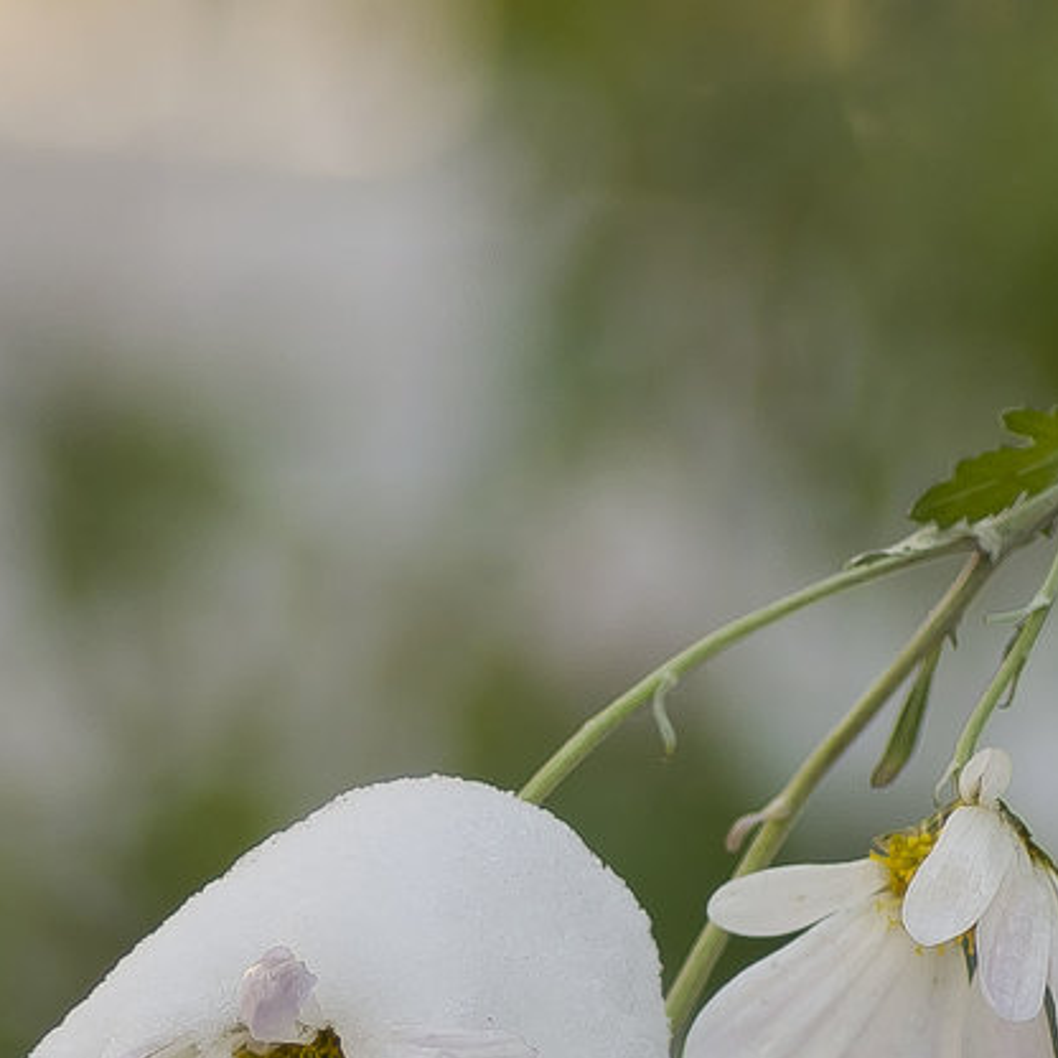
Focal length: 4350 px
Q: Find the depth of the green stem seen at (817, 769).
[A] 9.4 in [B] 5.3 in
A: [A]
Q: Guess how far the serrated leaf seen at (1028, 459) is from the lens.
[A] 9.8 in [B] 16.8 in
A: [A]
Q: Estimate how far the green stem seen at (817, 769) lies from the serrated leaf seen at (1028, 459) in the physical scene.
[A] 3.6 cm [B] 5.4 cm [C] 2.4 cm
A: [C]
